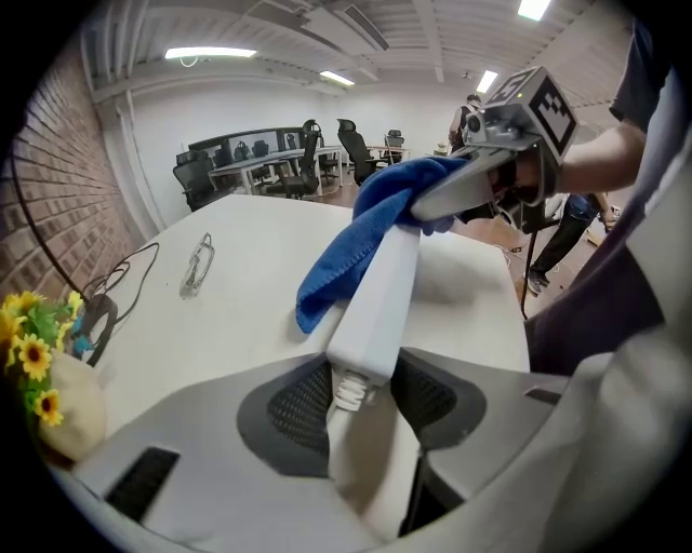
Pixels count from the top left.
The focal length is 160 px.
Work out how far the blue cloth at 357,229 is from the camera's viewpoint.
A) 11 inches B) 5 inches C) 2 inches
B
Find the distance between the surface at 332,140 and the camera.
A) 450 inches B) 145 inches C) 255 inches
B
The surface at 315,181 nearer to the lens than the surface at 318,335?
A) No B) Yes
A
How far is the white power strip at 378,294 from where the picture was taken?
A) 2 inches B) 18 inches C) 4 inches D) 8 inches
C
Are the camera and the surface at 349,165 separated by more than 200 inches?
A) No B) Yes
A
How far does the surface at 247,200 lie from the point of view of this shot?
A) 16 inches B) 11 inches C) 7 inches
A
